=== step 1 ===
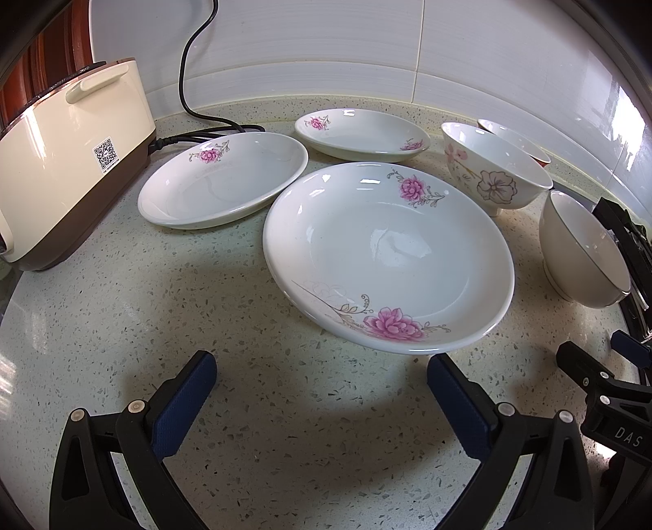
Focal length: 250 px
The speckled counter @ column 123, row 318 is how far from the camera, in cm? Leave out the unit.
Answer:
12
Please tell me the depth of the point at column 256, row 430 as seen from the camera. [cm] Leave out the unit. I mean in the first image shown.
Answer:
9
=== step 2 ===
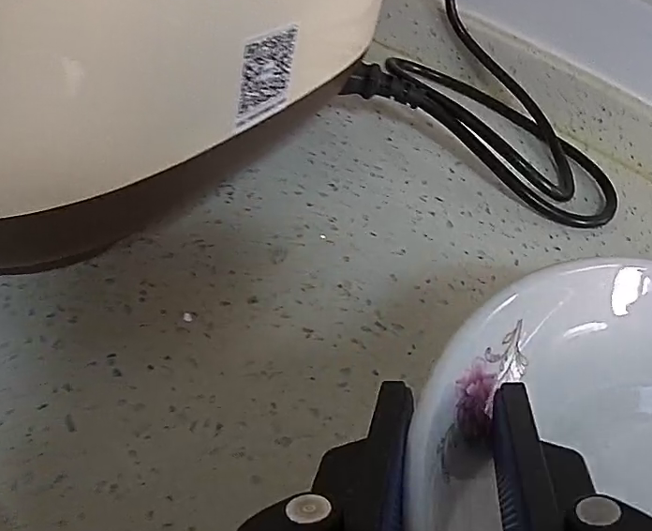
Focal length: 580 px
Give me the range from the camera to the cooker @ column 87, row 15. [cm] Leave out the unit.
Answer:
12
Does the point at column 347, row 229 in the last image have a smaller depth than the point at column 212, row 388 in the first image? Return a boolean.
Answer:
false
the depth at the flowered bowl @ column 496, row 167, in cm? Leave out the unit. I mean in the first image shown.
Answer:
13
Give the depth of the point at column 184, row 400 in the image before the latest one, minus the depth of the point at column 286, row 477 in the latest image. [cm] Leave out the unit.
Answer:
-8
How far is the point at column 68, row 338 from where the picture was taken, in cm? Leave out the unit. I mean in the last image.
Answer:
17
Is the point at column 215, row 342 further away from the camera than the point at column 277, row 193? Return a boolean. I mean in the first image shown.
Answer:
false
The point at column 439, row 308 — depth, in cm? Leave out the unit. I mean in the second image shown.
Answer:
21
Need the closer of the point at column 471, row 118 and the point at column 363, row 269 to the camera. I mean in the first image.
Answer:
point at column 363, row 269
